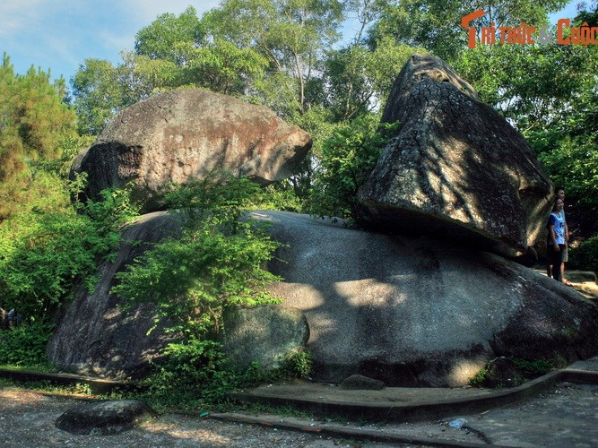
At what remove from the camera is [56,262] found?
1010 cm

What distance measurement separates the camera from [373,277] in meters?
8.03

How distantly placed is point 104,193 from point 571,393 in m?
8.20

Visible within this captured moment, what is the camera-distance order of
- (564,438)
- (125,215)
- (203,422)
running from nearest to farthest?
(564,438) → (203,422) → (125,215)

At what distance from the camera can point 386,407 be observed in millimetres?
5867

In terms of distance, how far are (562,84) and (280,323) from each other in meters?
15.7

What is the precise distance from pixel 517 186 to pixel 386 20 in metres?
23.2

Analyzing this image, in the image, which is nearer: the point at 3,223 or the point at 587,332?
the point at 587,332

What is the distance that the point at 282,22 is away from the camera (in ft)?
98.0

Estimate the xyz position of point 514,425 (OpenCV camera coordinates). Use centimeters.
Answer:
(202, 189, 541)

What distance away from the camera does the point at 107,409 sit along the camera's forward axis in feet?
20.5

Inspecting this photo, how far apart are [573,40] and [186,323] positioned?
52.6 feet

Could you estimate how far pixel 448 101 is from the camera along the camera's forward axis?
8256 mm

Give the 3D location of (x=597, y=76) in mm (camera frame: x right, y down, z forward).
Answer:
(9857, -4869, 18940)

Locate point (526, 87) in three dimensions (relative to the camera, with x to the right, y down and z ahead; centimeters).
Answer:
(768, -461, 1940)

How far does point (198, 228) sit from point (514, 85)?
15.3m

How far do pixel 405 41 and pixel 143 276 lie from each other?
2464 cm

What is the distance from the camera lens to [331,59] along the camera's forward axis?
30359 mm

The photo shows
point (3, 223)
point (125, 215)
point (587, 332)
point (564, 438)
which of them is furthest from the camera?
point (3, 223)

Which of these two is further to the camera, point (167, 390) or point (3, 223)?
point (3, 223)

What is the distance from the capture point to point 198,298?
746 cm

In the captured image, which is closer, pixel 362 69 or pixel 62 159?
pixel 62 159

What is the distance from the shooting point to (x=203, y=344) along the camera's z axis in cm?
728
